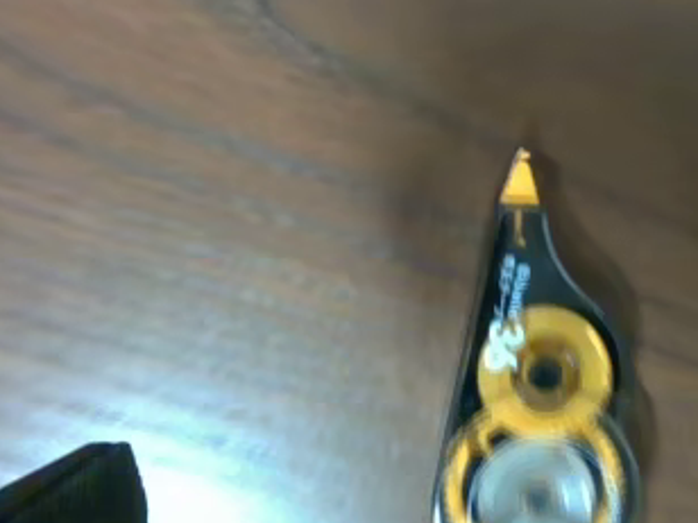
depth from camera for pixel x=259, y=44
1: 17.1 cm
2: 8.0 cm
1: 17.1 cm

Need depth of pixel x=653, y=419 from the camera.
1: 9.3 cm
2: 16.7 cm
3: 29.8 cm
2: 16.7 cm

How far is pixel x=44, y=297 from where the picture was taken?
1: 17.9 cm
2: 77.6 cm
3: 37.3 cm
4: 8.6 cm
1: 17.9 cm

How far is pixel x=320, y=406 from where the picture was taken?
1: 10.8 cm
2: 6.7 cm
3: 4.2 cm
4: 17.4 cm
4: 17.4 cm

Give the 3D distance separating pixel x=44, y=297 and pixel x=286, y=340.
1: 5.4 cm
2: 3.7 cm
1: 5.4 cm

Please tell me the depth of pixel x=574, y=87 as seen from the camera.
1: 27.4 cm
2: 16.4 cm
2: 16.4 cm

